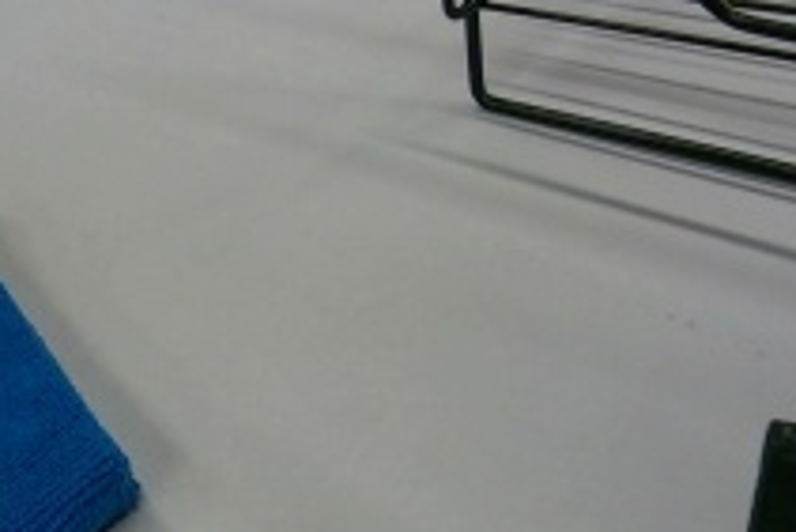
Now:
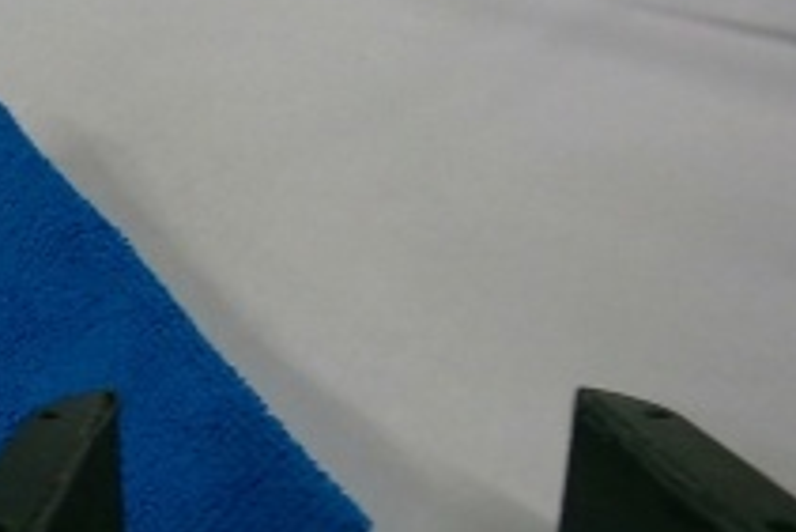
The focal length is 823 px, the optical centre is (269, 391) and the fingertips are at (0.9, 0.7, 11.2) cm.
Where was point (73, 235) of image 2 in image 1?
out of view
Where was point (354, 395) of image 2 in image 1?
[151, 394]
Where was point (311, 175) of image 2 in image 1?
[148, 247]
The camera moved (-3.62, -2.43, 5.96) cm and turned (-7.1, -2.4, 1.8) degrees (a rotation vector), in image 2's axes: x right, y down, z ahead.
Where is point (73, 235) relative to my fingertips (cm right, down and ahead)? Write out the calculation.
Same point in image 1: out of view, so can't triangulate
Estimated depth ≈ 15.4 cm
Right of the camera = (x − centre x) × depth ÷ focal length = (73 − 269) × 15.4 ÷ 823 = -3.7 cm
Down from the camera = (y − centre y) × depth ÷ focal length = (235 − 391) × 15.4 ÷ 823 = -2.9 cm
Offset = (right, down, depth) − fingertips = (-3.7, -2.9, 15.4) − (0.9, 0.7, 11.2) = (-4.6, -3.6, 4.2) cm
Between the fingers? no
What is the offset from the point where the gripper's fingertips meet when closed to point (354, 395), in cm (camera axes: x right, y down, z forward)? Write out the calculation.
Same point in image 1: (151, 394)
Lens distortion: small
Corrected for the turn = (151, 394) rotated by (7.1, 2.4, -1.8) degrees = (184, 295)
Shift in x = 184 − 354 = -170 px
Pixels from centre = 184 − 269 = -85 px
Depth = (focal length × move right − pixels from centre × move ahead) ÷ shift = (823 × (-3.62) − (-85) × 5.96) ÷ (-170) = (-2979.26 − (-506.6)) ÷ (-170) = -2472.66 ÷ (-170) = 14.5 cm
Right of the camera = (x − centre x) × depth ÷ focal length = (354 − 269) × 14.5 ÷ 823 = 1.5 cm
Down from the camera = (y − centre y) × depth ÷ focal length = (395 − 391) × 14.5 ÷ 823 = 0.1 cm
Offset = (right, down, depth) − fingertips = (1.5, 0.1, 14.5) − (0.9, 0.7, 11.2) = (0.6, -0.6, 3.3) cm
Between the fingers? no
